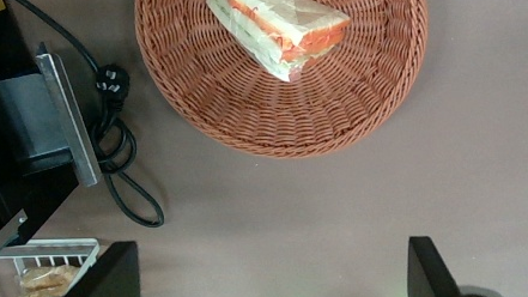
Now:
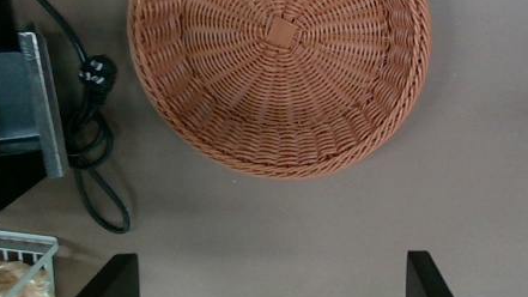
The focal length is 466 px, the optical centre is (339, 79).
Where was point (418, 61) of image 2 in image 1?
[417, 32]
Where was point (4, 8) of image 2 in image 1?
[13, 32]
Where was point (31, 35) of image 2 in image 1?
[47, 56]
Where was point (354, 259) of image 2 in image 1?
[378, 221]
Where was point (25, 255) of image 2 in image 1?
[71, 259]
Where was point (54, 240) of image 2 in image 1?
[94, 241]
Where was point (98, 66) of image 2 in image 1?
[113, 75]
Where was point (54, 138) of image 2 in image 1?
[84, 148]
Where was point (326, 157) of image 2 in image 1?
[341, 132]
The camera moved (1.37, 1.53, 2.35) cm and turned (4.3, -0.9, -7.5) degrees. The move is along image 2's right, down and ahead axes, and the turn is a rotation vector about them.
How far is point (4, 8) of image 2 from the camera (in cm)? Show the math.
Match in image 1: (13, 32)
Lens distortion: small
Corrected for the turn = (13, 32) rotated by (-4.3, 0.9, 7.5) degrees = (33, 27)
Shift in x = 33 - 4 = 29 px
Pixels from centre = 33 - 339 = -306 px
Depth = (focal length × move right - pixels from centre × move ahead) / shift = (466 × 1.37 - (-306) × 2.35) / 29 = (638.42 - (-719.1)) / 29 = 1357.52 / 29 = 46.8 cm
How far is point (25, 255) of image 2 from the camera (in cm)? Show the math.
Match in image 1: (71, 259)
Lens distortion: small
Corrected for the turn = (71, 259) rotated by (-4.3, 0.9, 7.5) degrees = (49, 261)
Shift in x = 49 - 25 = 24 px
Pixels from centre = 49 - 339 = -290 px
Depth = (focal length × move right - pixels from centre × move ahead) / shift = (466 × 1.37 - (-290) × 2.35) / 24 = (638.42 - (-681.5)) / 24 = 1319.92 / 24 = 55.0 cm
